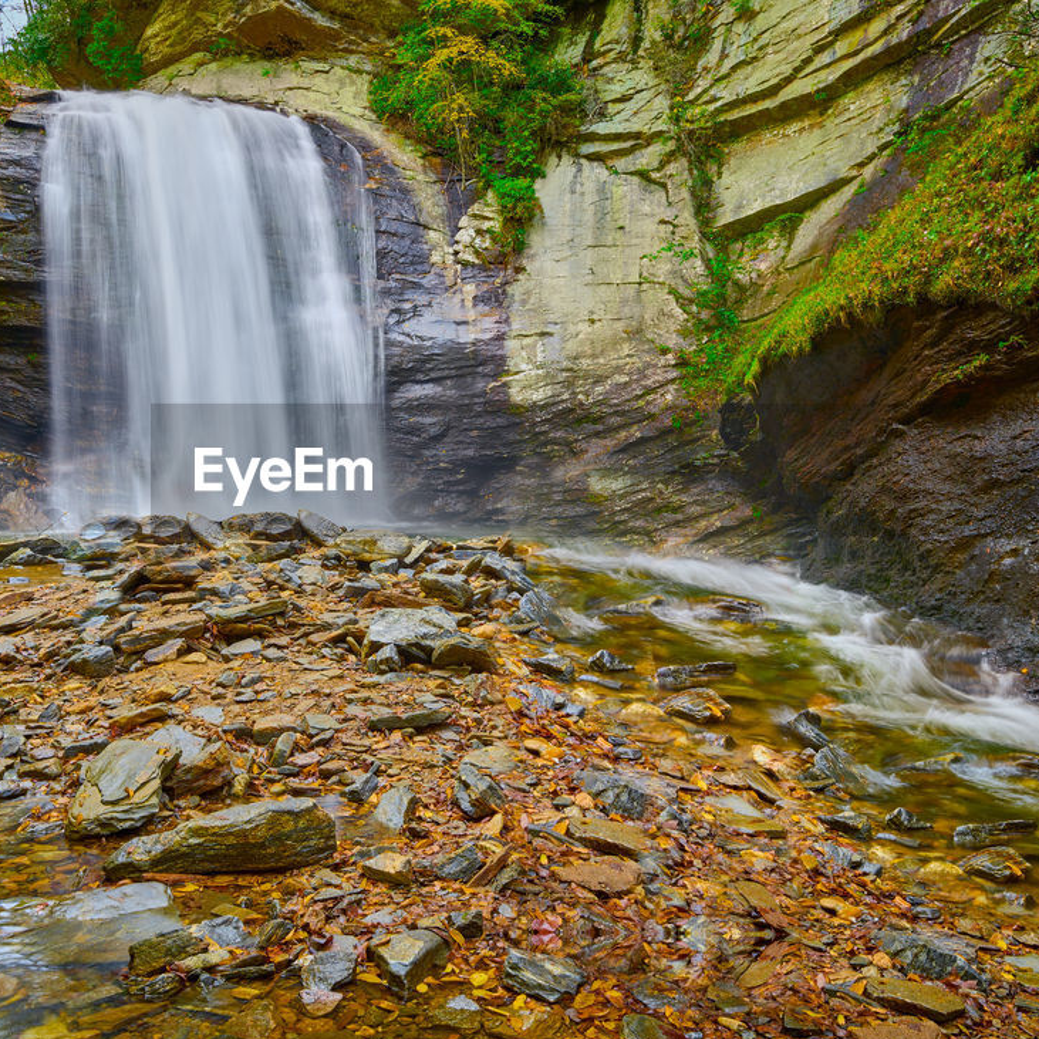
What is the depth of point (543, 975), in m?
1.768
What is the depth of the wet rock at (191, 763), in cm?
261.5
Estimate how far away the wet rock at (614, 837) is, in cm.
244.3
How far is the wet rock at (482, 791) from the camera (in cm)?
262.1
